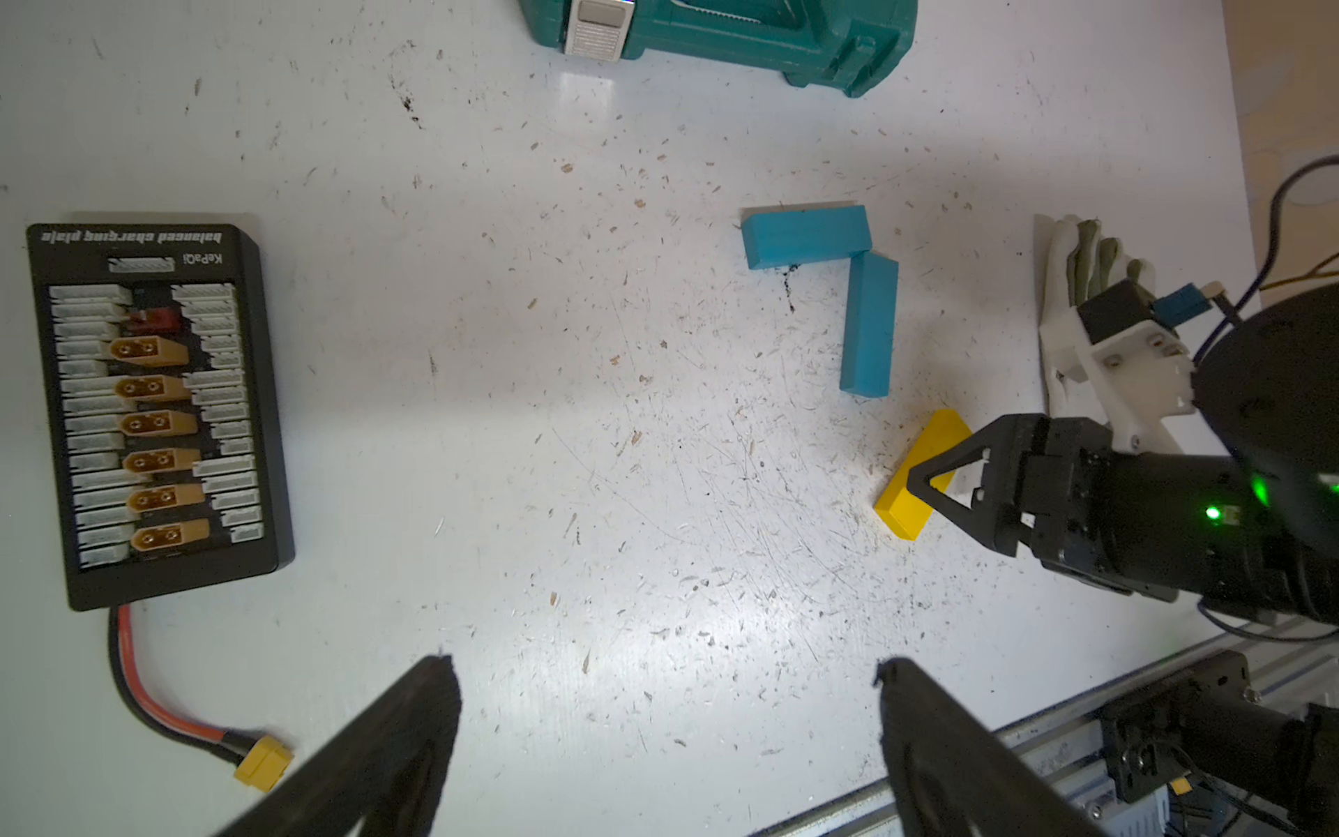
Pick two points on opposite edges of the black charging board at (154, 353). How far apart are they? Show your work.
Actual size ≈ 14.2 cm
Endpoints: (140, 224), (182, 589)
Size in the image = √((182 − 140)² + (589 − 224)²) = 367 px
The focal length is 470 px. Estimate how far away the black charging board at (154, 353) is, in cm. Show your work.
Depth = focal length × actual size / size in the image = 470 × 14.2 / 367 = 18.2 cm
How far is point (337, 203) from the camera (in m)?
0.233
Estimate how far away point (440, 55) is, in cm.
25.3
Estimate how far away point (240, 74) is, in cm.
22.3
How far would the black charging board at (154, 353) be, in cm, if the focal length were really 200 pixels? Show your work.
Depth = focal length × actual size / size in the image = 200 × 14.2 / 367 = 7.7 cm
